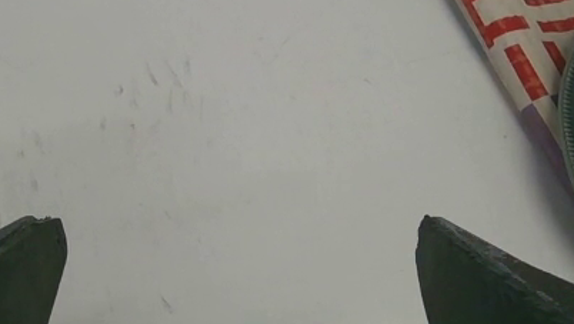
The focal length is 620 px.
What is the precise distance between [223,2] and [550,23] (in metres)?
0.181

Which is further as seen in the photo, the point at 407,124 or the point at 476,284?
the point at 407,124

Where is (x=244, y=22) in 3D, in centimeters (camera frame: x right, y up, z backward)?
(-2.5, 8.1, -35.6)

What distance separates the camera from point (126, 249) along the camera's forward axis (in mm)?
298

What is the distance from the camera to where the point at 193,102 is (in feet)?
1.092

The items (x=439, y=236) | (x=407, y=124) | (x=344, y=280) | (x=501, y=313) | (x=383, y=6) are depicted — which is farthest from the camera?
(x=383, y=6)

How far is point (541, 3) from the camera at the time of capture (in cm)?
34.9

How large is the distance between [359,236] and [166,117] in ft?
0.389

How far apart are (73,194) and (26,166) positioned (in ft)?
0.105

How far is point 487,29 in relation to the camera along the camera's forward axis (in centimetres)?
33.5

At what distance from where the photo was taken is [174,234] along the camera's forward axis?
30.1cm

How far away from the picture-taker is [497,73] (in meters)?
0.334

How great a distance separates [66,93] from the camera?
336mm

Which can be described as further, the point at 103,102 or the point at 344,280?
the point at 103,102

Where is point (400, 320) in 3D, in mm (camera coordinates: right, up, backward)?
(50, -71, -284)

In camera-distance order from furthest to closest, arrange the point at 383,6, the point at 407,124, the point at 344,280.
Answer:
the point at 383,6, the point at 407,124, the point at 344,280

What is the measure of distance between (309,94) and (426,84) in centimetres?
6.2

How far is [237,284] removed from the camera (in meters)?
0.291

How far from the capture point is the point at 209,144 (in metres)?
0.322

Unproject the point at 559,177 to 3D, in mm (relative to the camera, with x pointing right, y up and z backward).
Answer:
(132, -8, -312)

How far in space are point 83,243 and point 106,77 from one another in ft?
0.316

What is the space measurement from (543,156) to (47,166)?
25.3 cm

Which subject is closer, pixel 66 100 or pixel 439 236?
pixel 439 236
